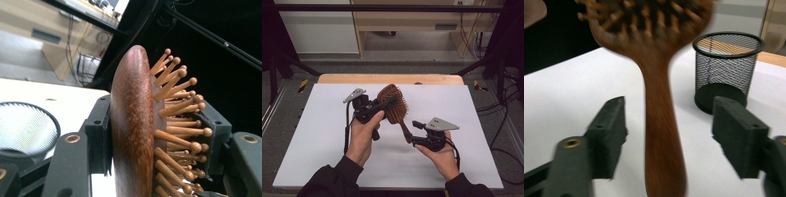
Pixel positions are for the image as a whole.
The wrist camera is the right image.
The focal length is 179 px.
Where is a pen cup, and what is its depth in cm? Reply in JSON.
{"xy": [726, 70], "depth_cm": 22.2}
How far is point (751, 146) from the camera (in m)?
0.071
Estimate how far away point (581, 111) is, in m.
0.312
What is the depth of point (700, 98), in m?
0.272
